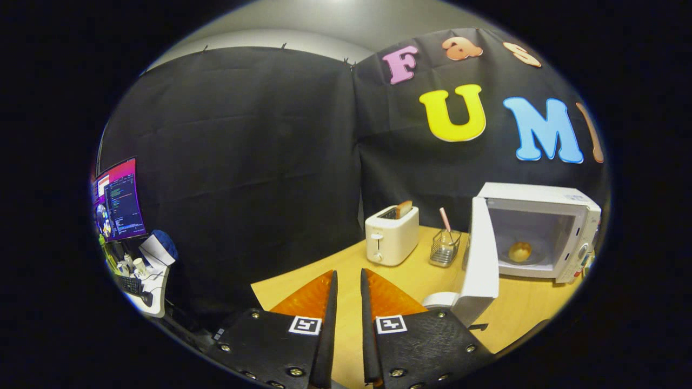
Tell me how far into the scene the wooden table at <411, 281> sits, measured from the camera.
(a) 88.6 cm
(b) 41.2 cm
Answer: b
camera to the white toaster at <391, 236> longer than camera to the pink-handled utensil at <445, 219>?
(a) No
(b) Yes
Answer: a
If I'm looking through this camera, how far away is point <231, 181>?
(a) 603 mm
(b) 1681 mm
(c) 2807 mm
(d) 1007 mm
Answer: a
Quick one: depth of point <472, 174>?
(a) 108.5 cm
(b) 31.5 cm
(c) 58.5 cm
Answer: c
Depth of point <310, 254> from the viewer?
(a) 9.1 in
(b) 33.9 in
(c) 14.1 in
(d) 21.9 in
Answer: b
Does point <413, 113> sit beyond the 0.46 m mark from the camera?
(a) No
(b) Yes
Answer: b
